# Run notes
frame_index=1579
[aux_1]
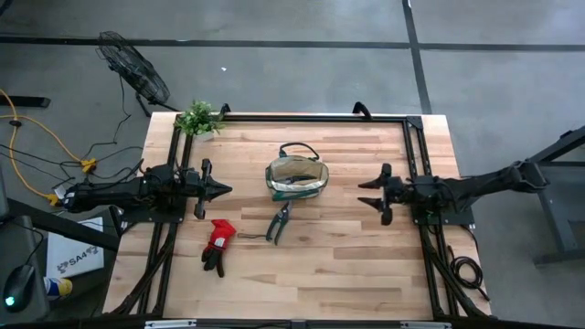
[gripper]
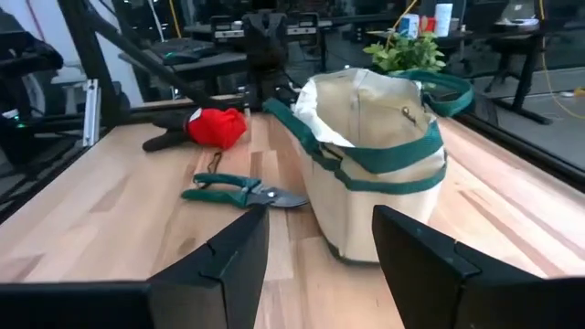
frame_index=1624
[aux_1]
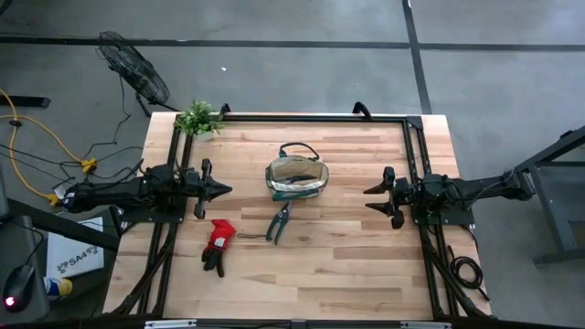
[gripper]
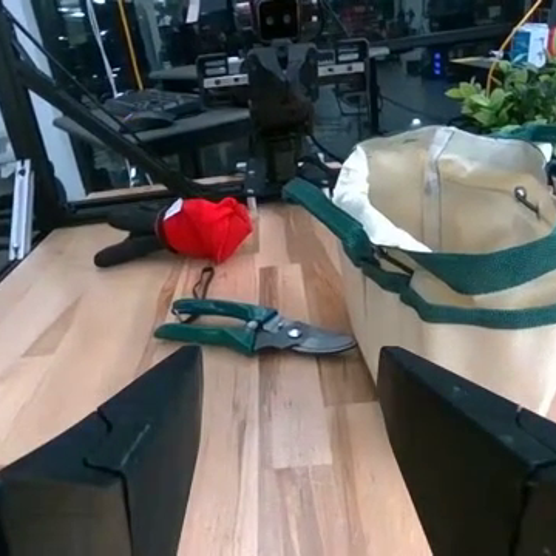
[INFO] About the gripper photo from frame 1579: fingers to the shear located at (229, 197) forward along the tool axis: 246 millimeters
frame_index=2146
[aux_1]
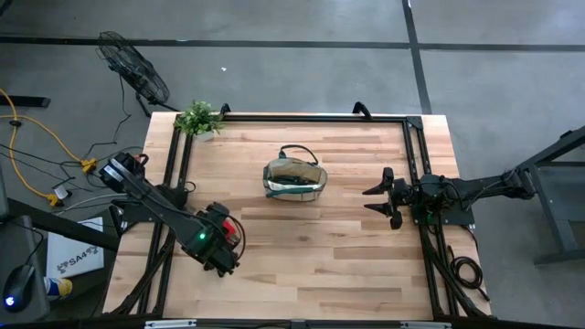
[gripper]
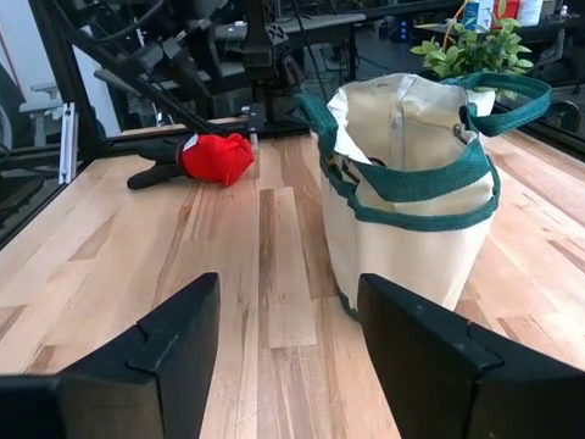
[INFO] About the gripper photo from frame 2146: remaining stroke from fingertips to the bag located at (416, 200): 118 millimeters
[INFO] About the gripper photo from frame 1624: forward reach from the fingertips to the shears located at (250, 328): 276 millimeters
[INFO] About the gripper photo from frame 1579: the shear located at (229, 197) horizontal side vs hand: left
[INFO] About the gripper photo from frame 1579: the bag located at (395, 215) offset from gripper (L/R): 20 millimeters to the right
